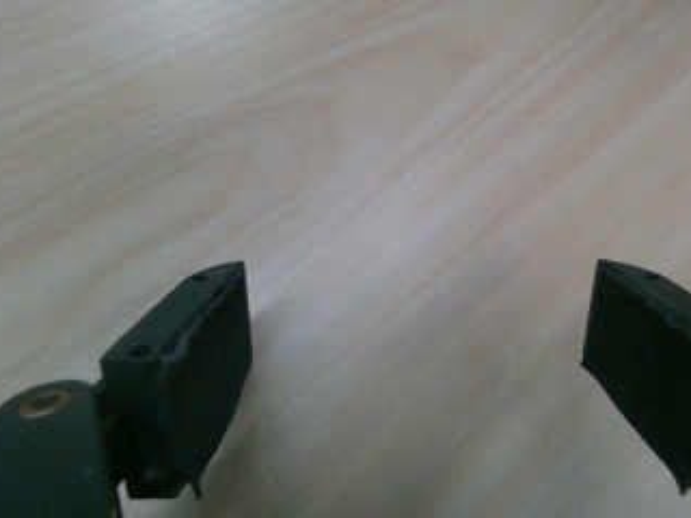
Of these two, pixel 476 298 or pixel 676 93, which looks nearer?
pixel 476 298

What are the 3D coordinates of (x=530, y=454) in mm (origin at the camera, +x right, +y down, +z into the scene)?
(45, 48, 112)

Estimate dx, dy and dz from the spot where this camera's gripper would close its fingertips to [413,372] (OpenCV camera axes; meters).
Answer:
(0.001, 0.021, 0.004)

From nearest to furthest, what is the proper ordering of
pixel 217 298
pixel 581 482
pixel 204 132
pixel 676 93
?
1. pixel 217 298
2. pixel 581 482
3. pixel 204 132
4. pixel 676 93

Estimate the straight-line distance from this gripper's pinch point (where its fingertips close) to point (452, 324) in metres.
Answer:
0.02

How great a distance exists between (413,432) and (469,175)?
0.08 metres

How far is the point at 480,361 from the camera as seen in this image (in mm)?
119

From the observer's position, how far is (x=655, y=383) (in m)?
0.07

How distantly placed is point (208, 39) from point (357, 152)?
61 millimetres

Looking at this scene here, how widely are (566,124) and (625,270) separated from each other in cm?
8.3

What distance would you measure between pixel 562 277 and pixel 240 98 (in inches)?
4.27

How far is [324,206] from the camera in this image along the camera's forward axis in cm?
13.2

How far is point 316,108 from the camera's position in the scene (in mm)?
144

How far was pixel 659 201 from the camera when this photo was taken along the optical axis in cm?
14.3

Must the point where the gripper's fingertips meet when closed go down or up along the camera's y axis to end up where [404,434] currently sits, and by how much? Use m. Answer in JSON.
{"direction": "down", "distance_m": 0.035}

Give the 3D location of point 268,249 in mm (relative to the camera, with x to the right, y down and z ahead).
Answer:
(-20, -3, 126)

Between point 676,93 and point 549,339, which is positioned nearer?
point 549,339

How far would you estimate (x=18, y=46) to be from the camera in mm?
143

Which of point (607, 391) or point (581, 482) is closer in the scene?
point (607, 391)

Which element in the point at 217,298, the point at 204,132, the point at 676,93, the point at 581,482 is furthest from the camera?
the point at 676,93

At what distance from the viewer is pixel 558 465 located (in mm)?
111

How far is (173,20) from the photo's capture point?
0.15 meters

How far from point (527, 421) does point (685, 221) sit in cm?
8.5

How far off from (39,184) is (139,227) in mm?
29

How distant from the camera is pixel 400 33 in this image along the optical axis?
6.26 inches

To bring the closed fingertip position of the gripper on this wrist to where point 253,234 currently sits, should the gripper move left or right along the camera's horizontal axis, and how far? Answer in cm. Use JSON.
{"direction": "left", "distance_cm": 4.1}

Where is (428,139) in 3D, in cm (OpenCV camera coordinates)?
(2.6, -3.7, 14.4)
